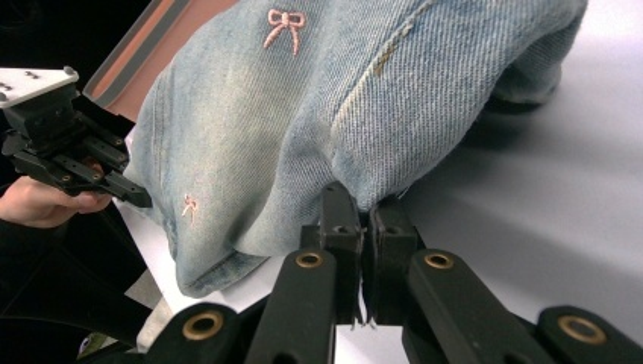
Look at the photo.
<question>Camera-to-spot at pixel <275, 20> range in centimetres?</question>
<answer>15</answer>
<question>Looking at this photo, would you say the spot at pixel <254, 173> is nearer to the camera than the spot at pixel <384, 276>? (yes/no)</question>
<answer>no</answer>
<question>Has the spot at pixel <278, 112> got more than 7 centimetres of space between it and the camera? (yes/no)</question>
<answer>yes</answer>
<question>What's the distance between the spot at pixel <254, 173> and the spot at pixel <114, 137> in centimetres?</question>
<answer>24</answer>
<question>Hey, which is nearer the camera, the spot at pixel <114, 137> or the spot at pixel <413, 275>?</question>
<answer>spot at pixel <413, 275></answer>
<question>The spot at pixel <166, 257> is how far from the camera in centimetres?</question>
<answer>31</answer>
